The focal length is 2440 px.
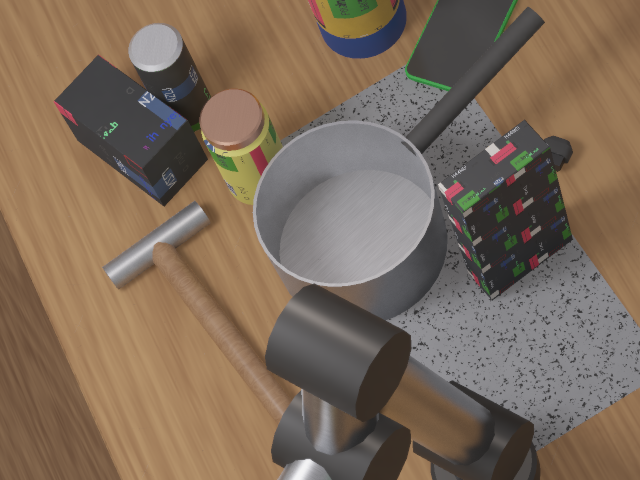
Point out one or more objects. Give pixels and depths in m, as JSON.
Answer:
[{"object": "pot", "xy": [368, 199], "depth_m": 2.334}, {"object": "box", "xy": [131, 130], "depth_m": 2.327}]

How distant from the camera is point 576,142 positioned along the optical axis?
2321 mm

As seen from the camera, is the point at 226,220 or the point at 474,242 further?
the point at 226,220

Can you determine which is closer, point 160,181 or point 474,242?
point 474,242

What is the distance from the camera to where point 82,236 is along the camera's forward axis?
2385mm

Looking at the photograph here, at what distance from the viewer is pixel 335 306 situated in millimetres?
1743

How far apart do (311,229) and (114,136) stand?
20.8 cm

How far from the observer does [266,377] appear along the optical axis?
225.3cm

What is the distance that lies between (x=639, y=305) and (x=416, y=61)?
342 mm

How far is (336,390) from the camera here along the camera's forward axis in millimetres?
1726

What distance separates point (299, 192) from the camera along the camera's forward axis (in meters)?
2.338

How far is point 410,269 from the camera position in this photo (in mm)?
2221

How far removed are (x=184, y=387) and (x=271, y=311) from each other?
4.31 inches

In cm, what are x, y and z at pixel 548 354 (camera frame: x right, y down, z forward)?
(20.9, 10.5, 223.3)

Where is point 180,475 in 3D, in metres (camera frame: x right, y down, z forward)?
(-0.129, 0.218, 2.255)

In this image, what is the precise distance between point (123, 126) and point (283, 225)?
0.180m

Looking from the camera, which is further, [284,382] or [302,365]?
[284,382]

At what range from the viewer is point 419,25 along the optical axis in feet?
7.913
